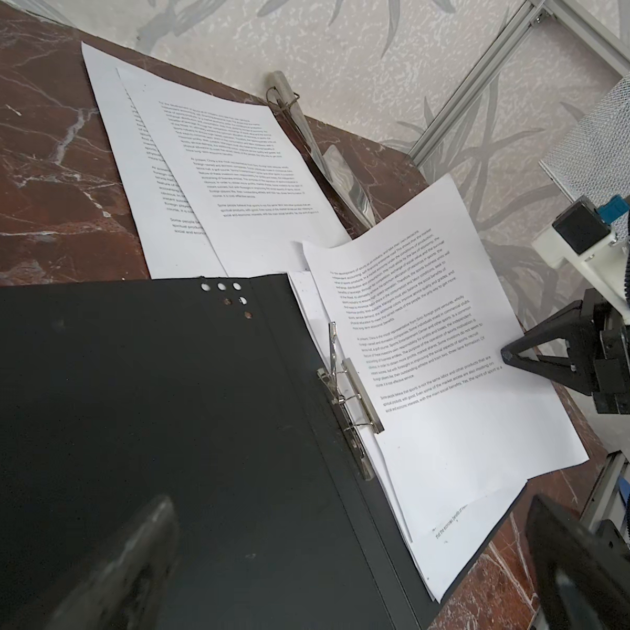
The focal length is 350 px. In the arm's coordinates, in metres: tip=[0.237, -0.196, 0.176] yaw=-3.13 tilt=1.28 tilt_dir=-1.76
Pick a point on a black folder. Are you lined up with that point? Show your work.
Black folder: at (42, 405)
Spot straight below the gripper: (178, 598)
Offset right in the picture ~ -0.101 m
Offset up in the picture ~ 0.076 m
Picture right, in the arm's axes = (cos(yaw), sin(yaw)) = (cos(-3.13), sin(-3.13)) = (-1.000, -0.012)
Picture up, in the arm's axes = (-sin(yaw), cos(yaw)) = (0.012, -1.000)
Move = offset right * picture right + offset up * picture up = -0.101 * (-1.000, -0.012) + 0.076 * (0.012, -1.000) = (0.102, -0.075) m
Goal = tip + move = (0.237, -0.196) + (0.102, -0.075) = (0.339, -0.271) m
Length of the move = sqrt(0.102**2 + (-0.075)**2) = 0.127 m
Lined up (within 0.02 m)? 0.127 >= 0.02, so no
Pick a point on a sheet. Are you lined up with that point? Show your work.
Sheet: at (475, 421)
Spot straight below the gripper: (178, 598)
Offset right in the picture ~ 0.242 m
Offset up in the picture ~ 0.147 m
Picture right, in the arm's axes = (cos(yaw), sin(yaw)) = (cos(-3.13), sin(-3.13)) = (-1.000, -0.012)
Picture up, in the arm's axes = (-sin(yaw), cos(yaw)) = (0.012, -1.000)
Move = offset right * picture right + offset up * picture up = 0.242 * (-1.000, -0.012) + 0.147 * (0.012, -1.000) = (-0.240, -0.150) m
Goal = tip + move = (0.237, -0.196) + (-0.240, -0.150) = (-0.003, -0.346) m
Length of the move = sqrt((-0.240)**2 + (-0.150)**2) = 0.283 m
Lined up (within 0.02 m)? 0.283 >= 0.02, so no
